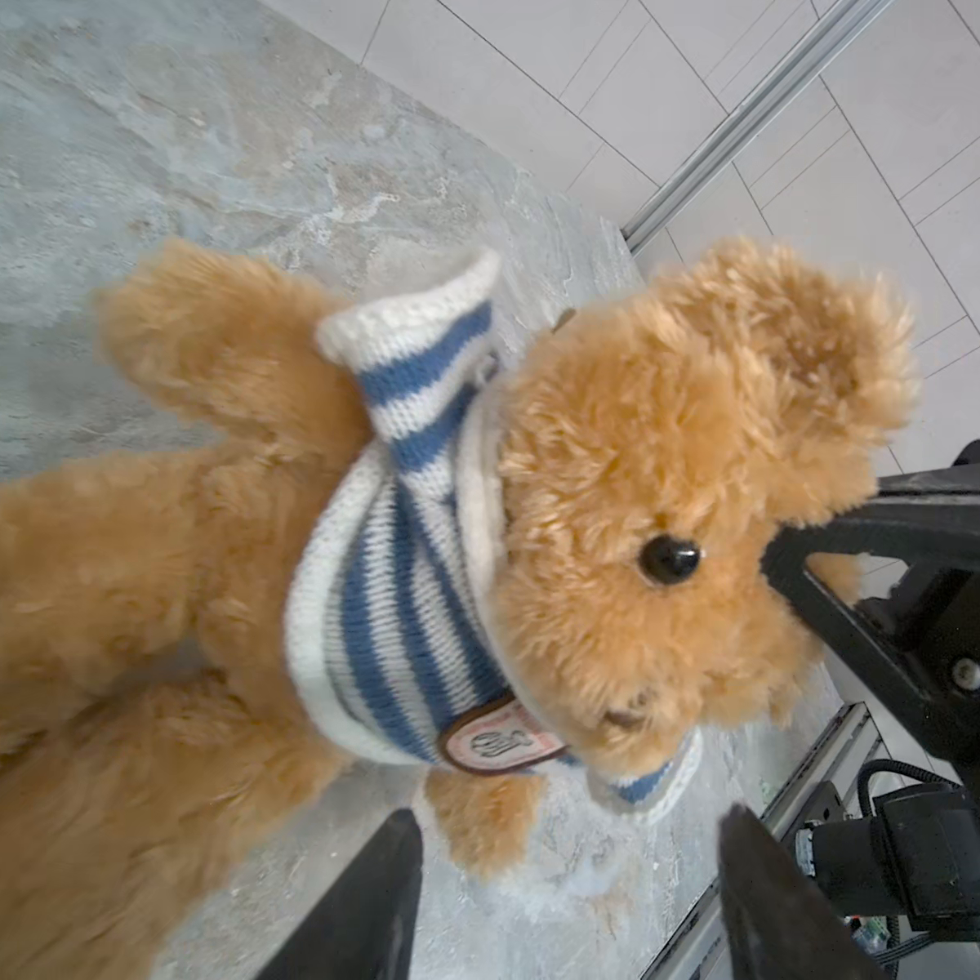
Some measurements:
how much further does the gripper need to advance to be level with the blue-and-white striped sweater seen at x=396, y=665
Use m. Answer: 0.041 m
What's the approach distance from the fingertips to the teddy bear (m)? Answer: 0.046 m
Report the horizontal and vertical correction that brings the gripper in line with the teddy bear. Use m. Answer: 0.025 m left; 0.026 m up
